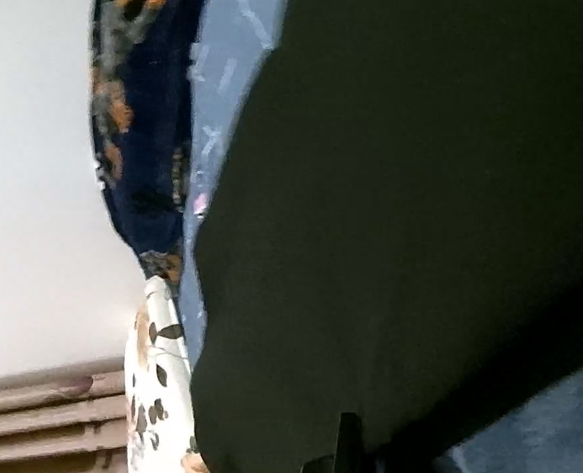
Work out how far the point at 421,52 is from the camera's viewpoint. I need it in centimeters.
9.5
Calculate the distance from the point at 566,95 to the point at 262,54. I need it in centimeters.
20.7
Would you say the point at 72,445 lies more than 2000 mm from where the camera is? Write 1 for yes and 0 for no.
0
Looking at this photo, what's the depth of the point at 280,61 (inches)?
6.5
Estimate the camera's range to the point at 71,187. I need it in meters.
0.771
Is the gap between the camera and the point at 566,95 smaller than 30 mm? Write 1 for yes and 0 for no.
0
